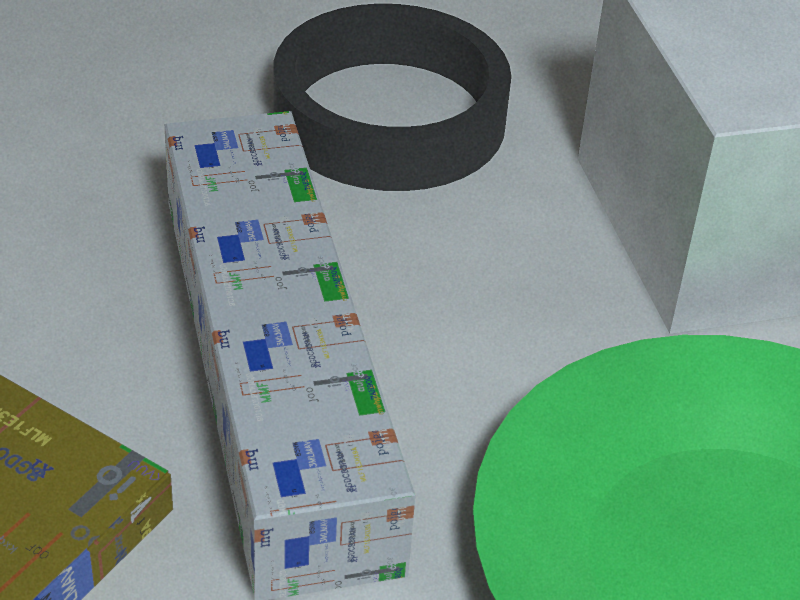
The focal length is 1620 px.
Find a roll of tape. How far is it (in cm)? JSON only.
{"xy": [397, 45], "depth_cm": 67.2}
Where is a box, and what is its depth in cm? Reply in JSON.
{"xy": [285, 362], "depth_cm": 49.1}
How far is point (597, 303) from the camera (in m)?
0.576
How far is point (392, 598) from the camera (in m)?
0.476
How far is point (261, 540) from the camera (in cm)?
45.4
